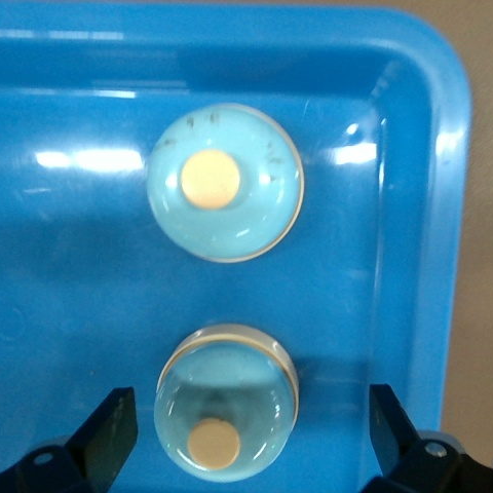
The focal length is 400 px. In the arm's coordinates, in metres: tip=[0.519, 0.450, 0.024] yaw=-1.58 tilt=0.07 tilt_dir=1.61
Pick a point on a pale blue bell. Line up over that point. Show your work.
Pale blue bell: pixel (226, 401)
Going straight down, the gripper lands at: (252, 392)
Offset right in the picture ≈ -0.008 m
Offset up in the picture ≈ 0.004 m
Picture right, in the arm's axes = (cos(yaw), sin(yaw)) = (cos(-1.58), sin(-1.58)) = (-0.009, -1.000)
Picture up, in the arm's axes = (-sin(yaw), cos(yaw)) = (1.000, -0.009)
Move = offset right · picture right + offset up · picture up = -0.008 · (-0.009, -1.000) + 0.004 · (1.000, -0.009) = (0.004, 0.008) m
New position = tip + move = (0.519, 0.450) + (0.004, 0.008) = (0.523, 0.458) m
Length of the move = √(0.004² + 0.008²) = 0.009 m
Lined up to begin with (within 0.02 m)? 0.009 < 0.02, so yes
